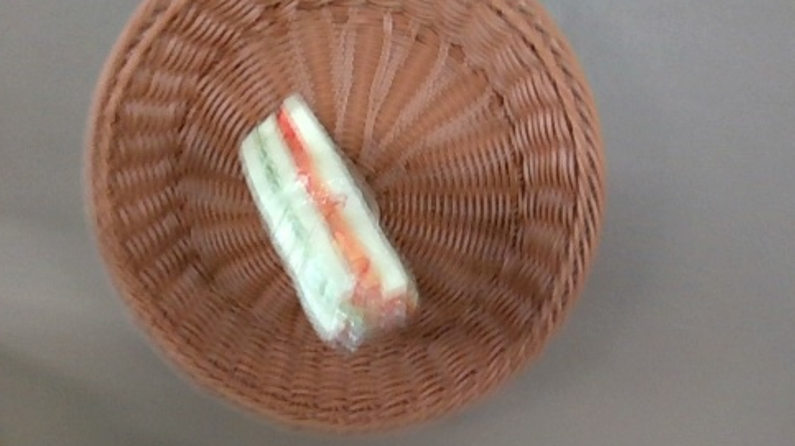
Q: how far away is the round reddish-brown basket at column 506, row 102 from the sandwich at column 328, row 226
A: 0.140 meters
Q: Check whether the width of the sandwich at column 328, row 226 is under 0.1 meters.
A: yep
Q: Of the two, the round reddish-brown basket at column 506, row 102 and the sandwich at column 328, row 226, which is closest to the camera?
A: the sandwich
